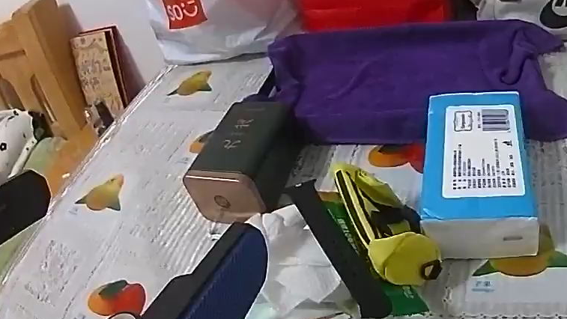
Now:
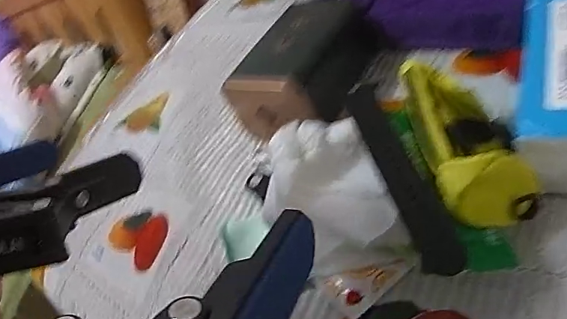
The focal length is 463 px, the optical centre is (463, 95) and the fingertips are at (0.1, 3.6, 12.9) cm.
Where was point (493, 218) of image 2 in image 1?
[408, 279]
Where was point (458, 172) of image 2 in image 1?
[381, 247]
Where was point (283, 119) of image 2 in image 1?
[236, 206]
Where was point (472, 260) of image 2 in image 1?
[394, 310]
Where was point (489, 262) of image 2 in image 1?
[407, 310]
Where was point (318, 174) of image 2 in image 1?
[278, 252]
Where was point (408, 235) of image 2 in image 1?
[348, 295]
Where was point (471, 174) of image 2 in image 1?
[390, 248]
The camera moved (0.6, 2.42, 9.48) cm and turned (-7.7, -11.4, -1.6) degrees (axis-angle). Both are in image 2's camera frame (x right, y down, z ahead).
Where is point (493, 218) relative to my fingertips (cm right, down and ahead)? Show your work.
Same point in image 1: (408, 279)
Lens distortion: too large to triangulate
Depth by eye ~ 22.6 cm
Right of the camera ~ 1.5 cm
Down from the camera ~ 6.2 cm
From the fingertips = (right, down, depth) - fingertips = (1.5, 6.2, 22.6) - (0.1, 3.6, 12.9) = (1.4, 2.6, 9.7) cm
Between the fingers? no
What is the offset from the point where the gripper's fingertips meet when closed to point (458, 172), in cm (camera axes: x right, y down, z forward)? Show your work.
Same point in image 1: (381, 247)
Lens distortion: too large to triangulate
Depth by eye ~ 21.7 cm
Right of the camera = (x - centre x) * depth / focal length = (458 - 463) * 21.7 / 463 = -0.2 cm
Down from the camera = (y - centre y) * depth / focal length = (172 - 95) * 21.7 / 463 = 3.6 cm
From the fingertips = (right, down, depth) - fingertips = (-0.2, 3.6, 21.7) - (0.1, 3.6, 12.9) = (-0.3, 0.0, 8.8) cm
Between the fingers? no
